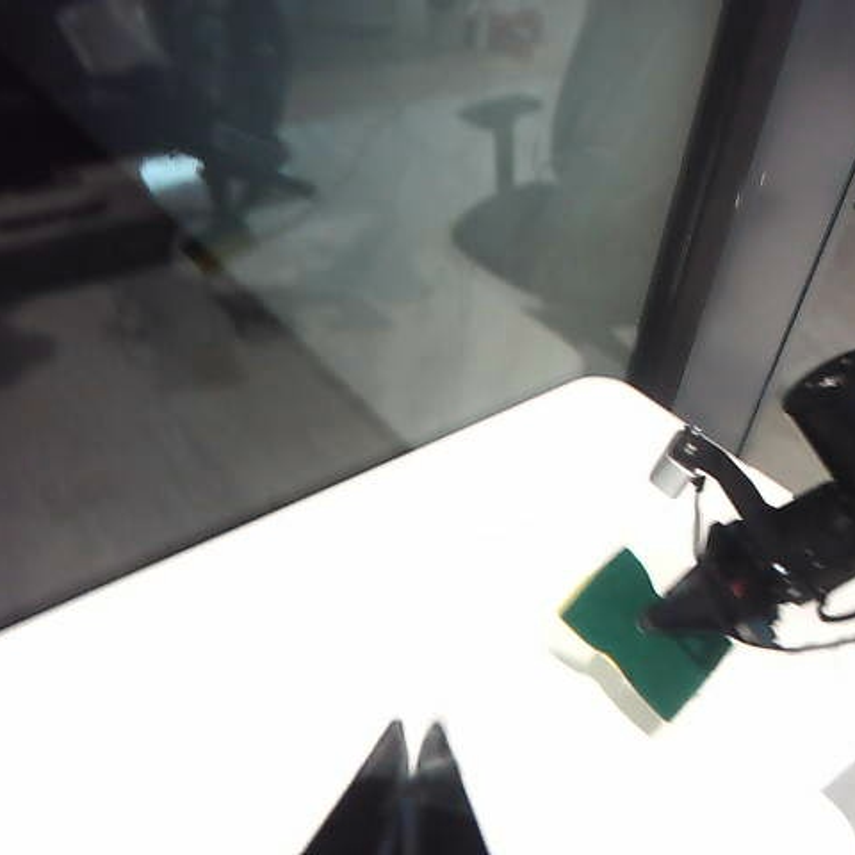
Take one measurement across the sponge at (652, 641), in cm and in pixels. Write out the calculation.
Real size ≈ 10.7 cm
Endpoints: (586, 581), (701, 685)
Apparent size = sqrt((701 - 586)^2 + (685 - 581)^2) = 155 px
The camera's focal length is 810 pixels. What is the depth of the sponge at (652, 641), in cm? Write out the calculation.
Depth = focal length * real size / apparent size = 810 * 10.7 / 155 = 55.9 cm
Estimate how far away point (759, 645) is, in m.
0.50
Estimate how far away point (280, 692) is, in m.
0.58
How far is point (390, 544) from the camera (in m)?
0.70
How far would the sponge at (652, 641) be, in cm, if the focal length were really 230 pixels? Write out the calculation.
Depth = focal length * real size / apparent size = 230 * 10.7 / 155 = 15.9 cm
